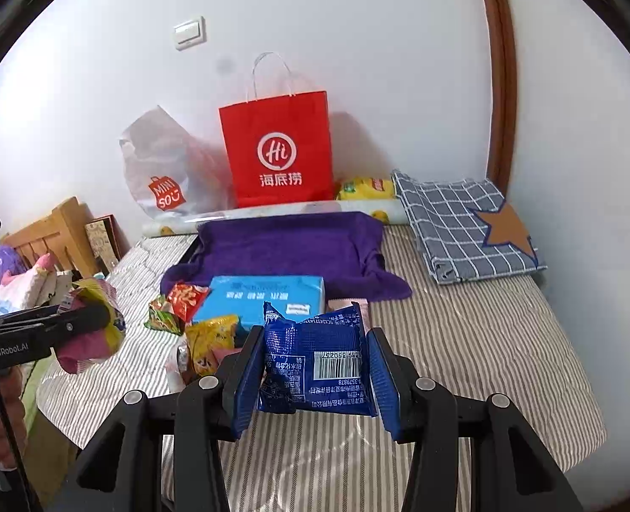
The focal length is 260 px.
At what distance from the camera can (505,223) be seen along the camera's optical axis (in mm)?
437

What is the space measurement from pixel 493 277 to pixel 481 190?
0.26m

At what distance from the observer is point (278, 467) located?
0.617 ft

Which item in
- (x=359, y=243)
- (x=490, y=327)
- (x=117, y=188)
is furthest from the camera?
(x=117, y=188)

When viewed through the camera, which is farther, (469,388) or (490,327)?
(490,327)

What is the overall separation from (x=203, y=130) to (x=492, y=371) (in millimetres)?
791

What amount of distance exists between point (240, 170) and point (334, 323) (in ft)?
1.72

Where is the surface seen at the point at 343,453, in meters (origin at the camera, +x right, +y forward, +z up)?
(0.027, 0.198, -0.188)

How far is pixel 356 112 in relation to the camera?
569mm

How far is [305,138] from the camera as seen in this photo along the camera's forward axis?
19.42 inches

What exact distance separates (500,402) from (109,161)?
102.3cm

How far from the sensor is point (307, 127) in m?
0.48

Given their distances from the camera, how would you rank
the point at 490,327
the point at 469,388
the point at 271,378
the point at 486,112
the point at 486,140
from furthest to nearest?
the point at 486,140 → the point at 486,112 → the point at 490,327 → the point at 469,388 → the point at 271,378

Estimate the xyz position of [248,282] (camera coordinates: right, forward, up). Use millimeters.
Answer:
(-85, 324, -34)

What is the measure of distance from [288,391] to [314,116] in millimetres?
493

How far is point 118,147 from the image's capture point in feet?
2.01

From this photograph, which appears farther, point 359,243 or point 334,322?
point 359,243

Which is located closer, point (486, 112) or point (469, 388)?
point (469, 388)

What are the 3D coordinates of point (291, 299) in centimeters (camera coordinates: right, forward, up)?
(-2.7, 29.7, -4.9)

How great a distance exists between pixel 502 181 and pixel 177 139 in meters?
0.83

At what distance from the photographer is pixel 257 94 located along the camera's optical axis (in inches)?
21.66

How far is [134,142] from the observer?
1.379 ft

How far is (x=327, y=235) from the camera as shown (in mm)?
501
